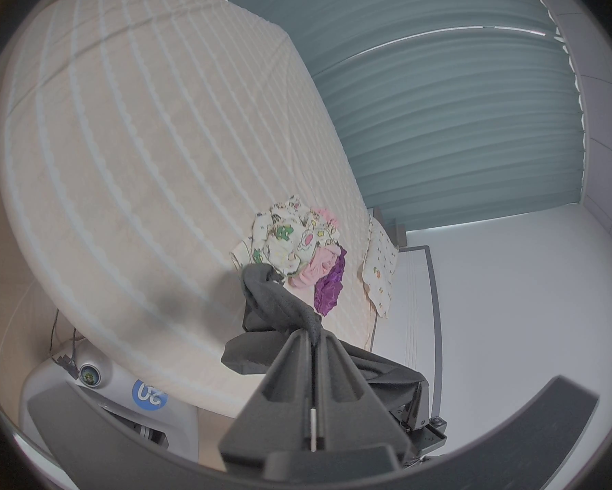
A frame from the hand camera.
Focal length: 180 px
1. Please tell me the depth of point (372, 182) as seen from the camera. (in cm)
157.7 cm
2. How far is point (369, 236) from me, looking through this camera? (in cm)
127.1 cm
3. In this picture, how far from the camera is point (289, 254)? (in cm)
40.0 cm
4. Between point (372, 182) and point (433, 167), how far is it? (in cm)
57.8 cm
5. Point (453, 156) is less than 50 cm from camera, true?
No
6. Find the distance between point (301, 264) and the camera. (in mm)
462 mm
